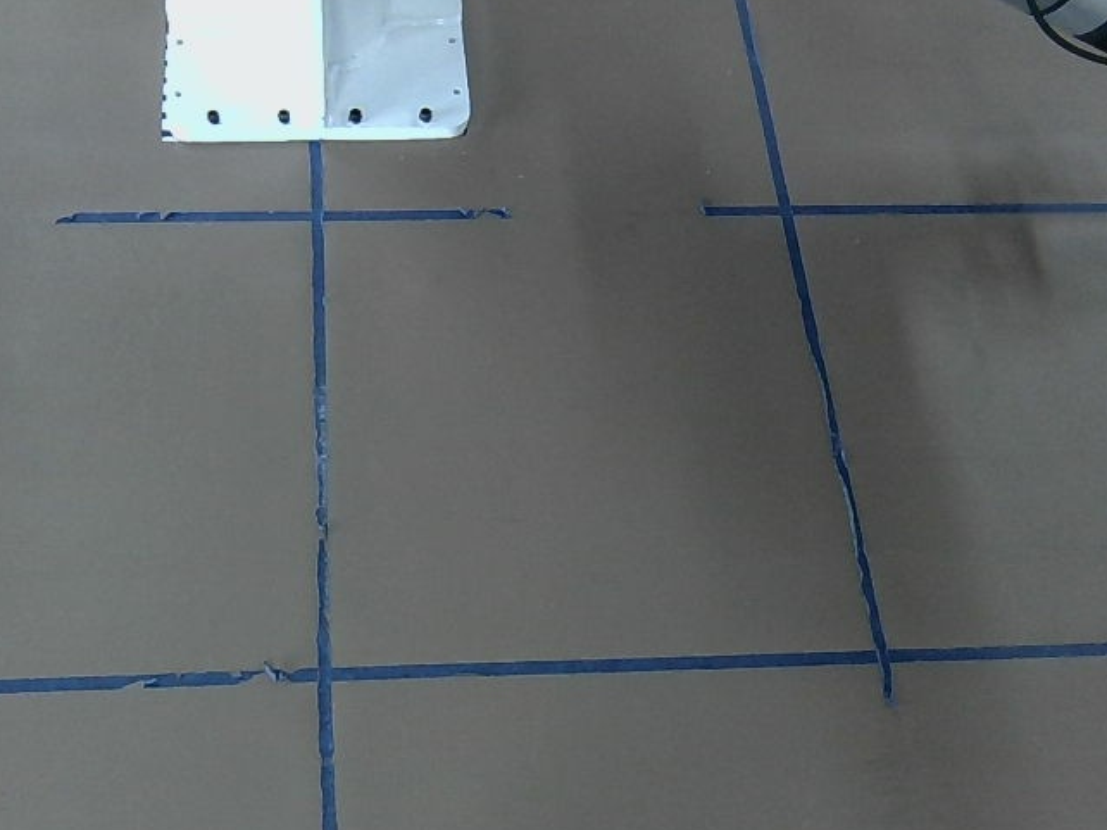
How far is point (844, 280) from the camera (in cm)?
100.2
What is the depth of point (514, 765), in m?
0.815
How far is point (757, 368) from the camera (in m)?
0.959
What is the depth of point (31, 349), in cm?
93.1
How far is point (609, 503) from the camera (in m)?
0.901
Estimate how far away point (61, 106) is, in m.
1.033
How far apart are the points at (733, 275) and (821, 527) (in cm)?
23.6
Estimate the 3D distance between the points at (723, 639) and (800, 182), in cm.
43.7
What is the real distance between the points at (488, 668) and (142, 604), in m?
0.252
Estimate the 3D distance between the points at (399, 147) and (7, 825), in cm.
63.2
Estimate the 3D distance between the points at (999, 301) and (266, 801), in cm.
72.6
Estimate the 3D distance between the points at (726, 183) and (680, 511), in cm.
31.9
